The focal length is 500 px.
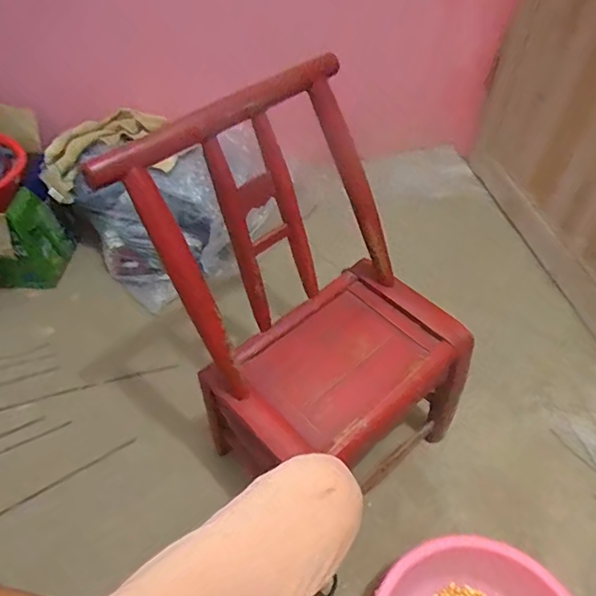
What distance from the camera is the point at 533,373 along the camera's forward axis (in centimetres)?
111.6

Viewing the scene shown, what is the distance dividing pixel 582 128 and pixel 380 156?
0.53 m

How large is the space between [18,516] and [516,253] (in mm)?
1300

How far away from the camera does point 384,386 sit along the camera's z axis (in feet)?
2.52

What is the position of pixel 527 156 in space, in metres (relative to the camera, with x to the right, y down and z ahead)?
(0.609, -0.377, 1.327)

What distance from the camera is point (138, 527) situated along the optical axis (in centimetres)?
96.5

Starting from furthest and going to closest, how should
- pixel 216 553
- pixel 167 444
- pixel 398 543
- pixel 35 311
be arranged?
pixel 35 311, pixel 167 444, pixel 398 543, pixel 216 553

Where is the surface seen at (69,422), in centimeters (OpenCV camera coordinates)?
(-45.9, 25.1, 100.3)

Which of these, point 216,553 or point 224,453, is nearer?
point 216,553

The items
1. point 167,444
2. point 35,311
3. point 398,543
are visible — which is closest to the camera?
point 398,543

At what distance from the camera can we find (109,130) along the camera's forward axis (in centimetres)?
113.2

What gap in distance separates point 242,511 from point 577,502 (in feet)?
2.45

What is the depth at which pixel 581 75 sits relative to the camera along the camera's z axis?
112.6cm

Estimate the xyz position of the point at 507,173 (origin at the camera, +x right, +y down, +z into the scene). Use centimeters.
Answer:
(58.4, -34.9, 139.5)

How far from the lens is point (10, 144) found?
110.7 cm

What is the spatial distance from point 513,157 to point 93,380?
1.21 meters

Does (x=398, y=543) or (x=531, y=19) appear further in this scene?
(x=531, y=19)

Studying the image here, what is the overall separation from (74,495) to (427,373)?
0.69 m

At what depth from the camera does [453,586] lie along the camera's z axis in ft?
2.72

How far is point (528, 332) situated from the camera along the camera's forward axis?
120.1 centimetres

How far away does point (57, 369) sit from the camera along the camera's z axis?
3.620ft

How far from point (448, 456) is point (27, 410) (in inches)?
34.22
